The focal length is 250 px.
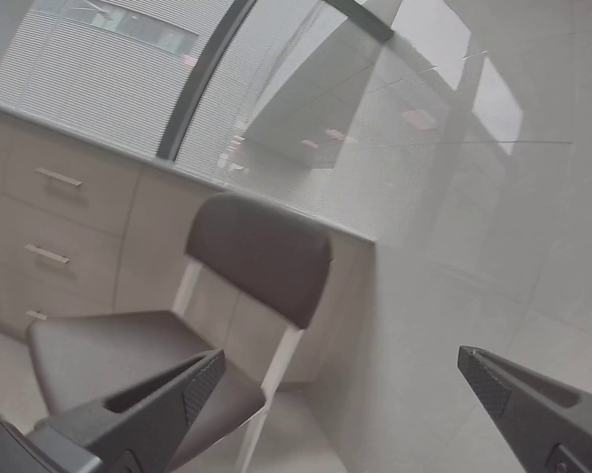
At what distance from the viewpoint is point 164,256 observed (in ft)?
2.286

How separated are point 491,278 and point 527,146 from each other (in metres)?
0.349

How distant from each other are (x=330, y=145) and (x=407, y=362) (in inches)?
43.43

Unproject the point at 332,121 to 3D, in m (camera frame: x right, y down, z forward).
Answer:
(0.189, -0.628, 1.259)

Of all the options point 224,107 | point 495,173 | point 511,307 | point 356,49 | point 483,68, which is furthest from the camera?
point 356,49

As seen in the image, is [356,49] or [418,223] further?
[356,49]

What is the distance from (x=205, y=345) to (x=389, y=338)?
20.97 inches

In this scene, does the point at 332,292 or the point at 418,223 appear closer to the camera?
the point at 418,223

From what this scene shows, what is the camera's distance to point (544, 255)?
0.359 meters

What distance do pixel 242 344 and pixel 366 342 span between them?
1.438ft

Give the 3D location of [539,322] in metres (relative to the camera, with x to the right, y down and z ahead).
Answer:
(0.484, 0.185, 0.338)

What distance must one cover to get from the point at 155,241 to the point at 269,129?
0.771 metres

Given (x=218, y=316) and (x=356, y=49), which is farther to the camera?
(x=356, y=49)

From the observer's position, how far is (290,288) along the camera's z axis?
18.42 inches

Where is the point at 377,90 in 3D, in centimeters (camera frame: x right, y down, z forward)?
(41.4, -78.2, 114.7)

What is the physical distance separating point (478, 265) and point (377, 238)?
0.411 m

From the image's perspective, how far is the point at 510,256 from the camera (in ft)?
1.420

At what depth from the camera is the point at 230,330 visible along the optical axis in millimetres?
819

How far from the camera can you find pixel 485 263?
48.8 centimetres

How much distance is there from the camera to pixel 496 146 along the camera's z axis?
1.672ft

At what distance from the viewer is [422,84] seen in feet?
2.760

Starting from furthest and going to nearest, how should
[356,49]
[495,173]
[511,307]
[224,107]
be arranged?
[356,49], [224,107], [495,173], [511,307]

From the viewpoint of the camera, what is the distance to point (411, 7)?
3.408 ft
